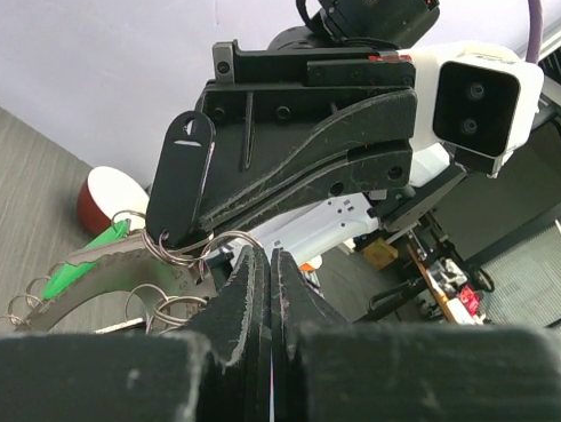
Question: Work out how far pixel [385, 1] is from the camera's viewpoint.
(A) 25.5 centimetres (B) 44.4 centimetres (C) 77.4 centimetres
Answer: A

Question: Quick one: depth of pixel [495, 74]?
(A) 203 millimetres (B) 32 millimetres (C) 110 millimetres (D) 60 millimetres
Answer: A

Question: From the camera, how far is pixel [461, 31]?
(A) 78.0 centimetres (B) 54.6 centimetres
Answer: A

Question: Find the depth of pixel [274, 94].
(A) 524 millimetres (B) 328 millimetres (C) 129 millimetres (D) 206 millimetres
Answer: D

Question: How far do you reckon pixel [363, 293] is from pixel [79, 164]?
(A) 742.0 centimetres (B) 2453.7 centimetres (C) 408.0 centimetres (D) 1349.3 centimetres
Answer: C

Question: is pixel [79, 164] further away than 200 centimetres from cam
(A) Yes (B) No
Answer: B

